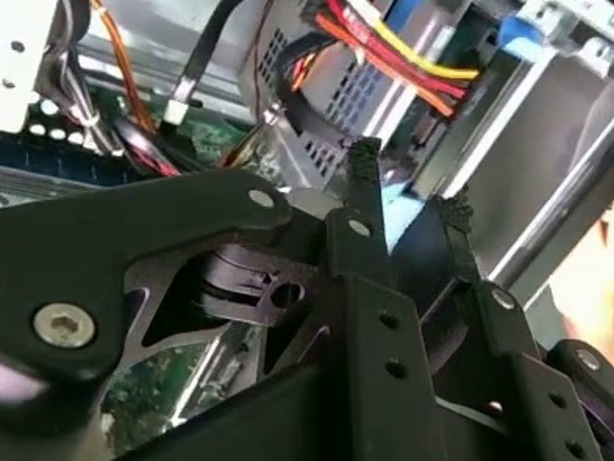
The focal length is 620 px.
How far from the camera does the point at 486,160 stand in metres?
0.31

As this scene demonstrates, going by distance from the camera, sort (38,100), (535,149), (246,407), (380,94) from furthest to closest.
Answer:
(38,100)
(535,149)
(380,94)
(246,407)

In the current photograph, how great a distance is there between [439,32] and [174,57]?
173 mm

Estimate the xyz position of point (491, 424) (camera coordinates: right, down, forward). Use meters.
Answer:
(0.027, 0.029, 0.089)

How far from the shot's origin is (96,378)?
0.07 m

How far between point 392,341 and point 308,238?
0.04m

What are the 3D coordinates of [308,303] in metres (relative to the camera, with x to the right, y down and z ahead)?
(0.000, 0.014, 0.114)

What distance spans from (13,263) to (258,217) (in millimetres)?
42

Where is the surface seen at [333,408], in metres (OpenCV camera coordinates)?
(0.003, 0.023, 0.078)

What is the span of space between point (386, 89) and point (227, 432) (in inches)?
7.06

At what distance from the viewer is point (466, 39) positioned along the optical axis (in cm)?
20.9

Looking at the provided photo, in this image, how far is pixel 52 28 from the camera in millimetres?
197

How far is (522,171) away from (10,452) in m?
0.26

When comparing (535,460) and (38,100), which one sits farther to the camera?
(38,100)

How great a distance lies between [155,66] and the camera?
1.096 ft

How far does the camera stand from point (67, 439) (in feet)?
0.23

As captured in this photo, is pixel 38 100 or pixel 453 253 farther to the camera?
pixel 38 100

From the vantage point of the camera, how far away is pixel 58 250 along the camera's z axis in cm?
7.9

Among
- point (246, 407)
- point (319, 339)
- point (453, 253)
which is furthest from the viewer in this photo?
point (453, 253)

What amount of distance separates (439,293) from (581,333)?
553 millimetres

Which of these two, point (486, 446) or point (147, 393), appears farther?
point (147, 393)

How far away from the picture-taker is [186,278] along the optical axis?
0.11m

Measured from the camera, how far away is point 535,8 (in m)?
0.20
